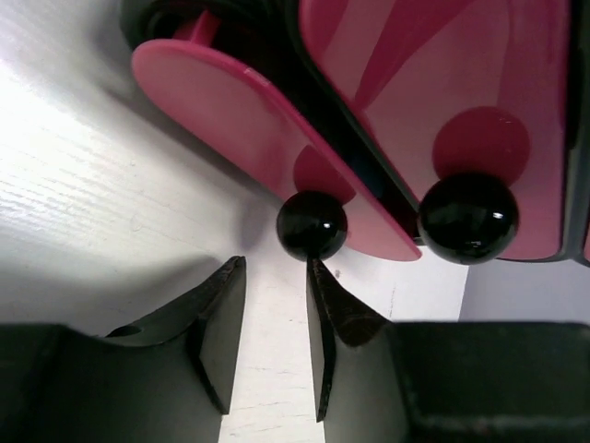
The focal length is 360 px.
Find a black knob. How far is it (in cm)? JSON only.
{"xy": [467, 217], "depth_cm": 10.9}
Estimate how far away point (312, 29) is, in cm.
8.1
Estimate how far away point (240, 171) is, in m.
0.171
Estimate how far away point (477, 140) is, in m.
0.100
